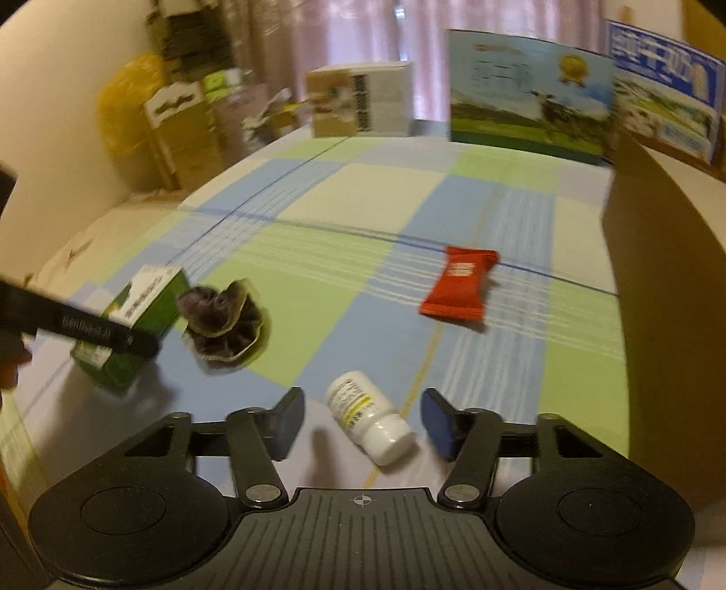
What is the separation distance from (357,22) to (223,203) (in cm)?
134.5

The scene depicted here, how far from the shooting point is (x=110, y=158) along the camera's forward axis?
1.165 metres

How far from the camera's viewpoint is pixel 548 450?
67mm

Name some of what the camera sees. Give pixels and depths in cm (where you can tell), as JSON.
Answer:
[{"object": "tall brown cardboard box", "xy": [658, 272]}, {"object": "white pill bottle", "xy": [368, 422], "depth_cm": 15.5}, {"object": "red candy packet", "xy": [458, 284], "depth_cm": 22.5}]

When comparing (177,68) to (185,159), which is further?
(177,68)

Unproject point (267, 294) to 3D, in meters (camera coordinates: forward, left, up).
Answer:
(0.270, 0.076, 0.016)

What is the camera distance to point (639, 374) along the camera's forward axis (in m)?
0.159

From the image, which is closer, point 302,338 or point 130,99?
point 302,338

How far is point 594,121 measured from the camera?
1.246 ft

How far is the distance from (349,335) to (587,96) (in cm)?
51.6

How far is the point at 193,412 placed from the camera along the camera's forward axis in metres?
0.191

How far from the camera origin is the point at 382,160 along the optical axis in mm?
456

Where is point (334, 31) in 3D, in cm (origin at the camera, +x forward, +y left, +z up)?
(116.2, 12.5, 130.4)

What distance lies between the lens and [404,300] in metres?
0.249

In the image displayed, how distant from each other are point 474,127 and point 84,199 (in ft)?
5.388

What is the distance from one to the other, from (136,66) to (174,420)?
1.714 m

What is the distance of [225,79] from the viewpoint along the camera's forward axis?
108.9 cm

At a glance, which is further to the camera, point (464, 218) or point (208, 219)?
point (208, 219)
